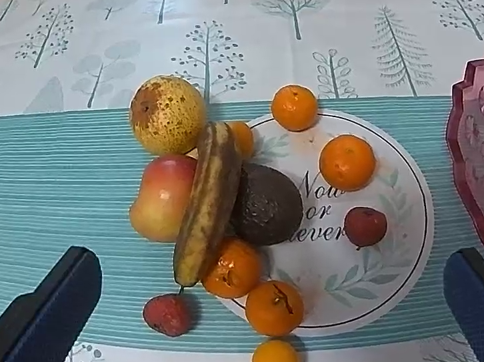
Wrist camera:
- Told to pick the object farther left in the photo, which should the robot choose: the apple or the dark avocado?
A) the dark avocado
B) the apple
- B) the apple
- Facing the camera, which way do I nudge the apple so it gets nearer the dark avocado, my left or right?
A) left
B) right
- A) left
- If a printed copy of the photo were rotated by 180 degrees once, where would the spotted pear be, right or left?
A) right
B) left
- A) right
